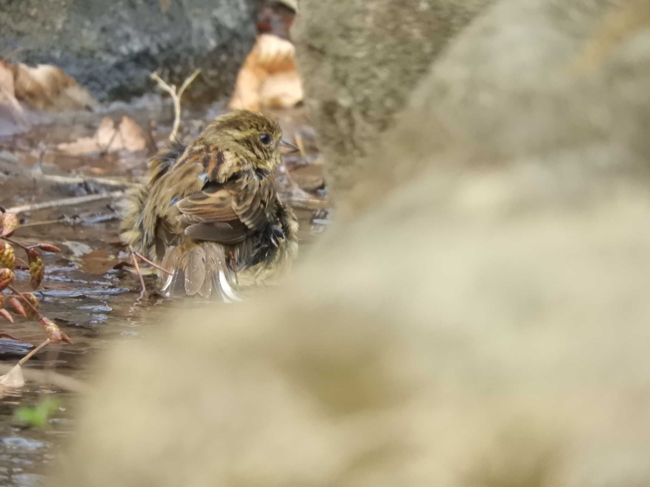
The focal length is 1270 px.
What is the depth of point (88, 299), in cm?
61.9
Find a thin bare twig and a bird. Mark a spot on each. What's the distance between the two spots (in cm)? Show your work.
Thin bare twig: pixel (68, 200), depth ≈ 75.4 cm
Bird: pixel (215, 210), depth ≈ 70.3 cm
Gap in the image plane ≈ 9.2 cm
Depth gap = 75.4 − 70.3 = 5.1 cm
Total distance = √(gap in the image plane² + depth gap²) = √(9.2² + 5.1²) = 10.5 cm
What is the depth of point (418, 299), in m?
0.391
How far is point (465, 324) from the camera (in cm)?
38.6
